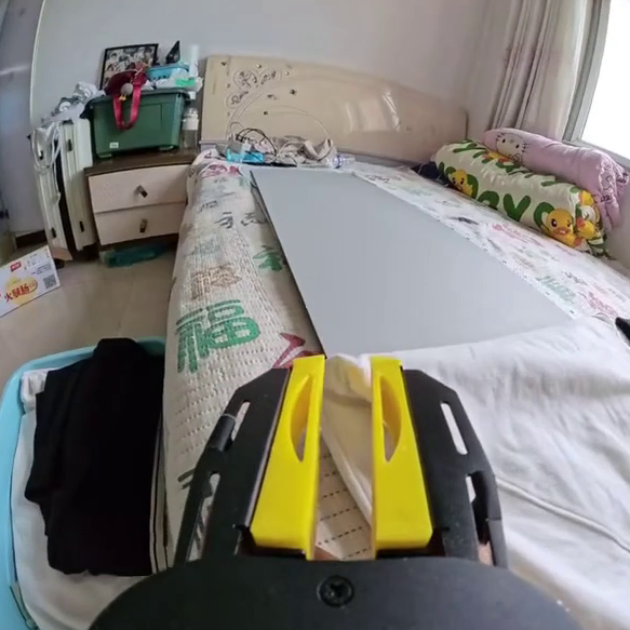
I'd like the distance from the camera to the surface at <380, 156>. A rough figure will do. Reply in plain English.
Depth: 2.6 metres.
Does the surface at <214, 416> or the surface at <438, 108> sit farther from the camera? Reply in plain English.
The surface at <438, 108> is further away.
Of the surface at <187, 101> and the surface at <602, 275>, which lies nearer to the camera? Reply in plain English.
That's the surface at <602, 275>.
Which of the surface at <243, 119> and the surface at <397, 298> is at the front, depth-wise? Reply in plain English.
The surface at <397, 298> is nearer the lens.
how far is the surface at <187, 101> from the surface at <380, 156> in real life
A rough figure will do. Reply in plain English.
That's roughly 1.7 metres.
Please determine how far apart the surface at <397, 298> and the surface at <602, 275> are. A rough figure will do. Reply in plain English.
That's roughly 1.3 metres.
